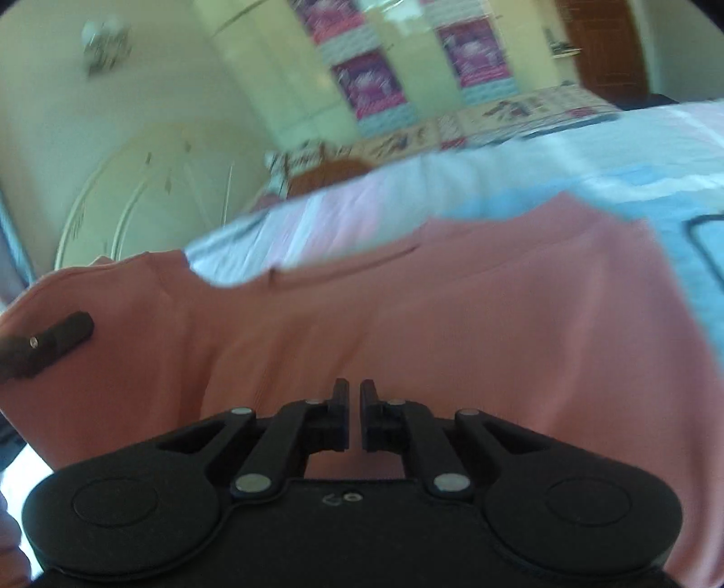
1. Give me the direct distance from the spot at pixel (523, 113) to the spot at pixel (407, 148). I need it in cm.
56.5cm
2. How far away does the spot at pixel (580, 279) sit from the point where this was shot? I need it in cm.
17.7cm
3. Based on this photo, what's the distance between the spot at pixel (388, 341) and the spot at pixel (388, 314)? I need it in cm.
2.5cm
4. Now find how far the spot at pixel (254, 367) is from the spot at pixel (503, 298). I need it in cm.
17.0cm
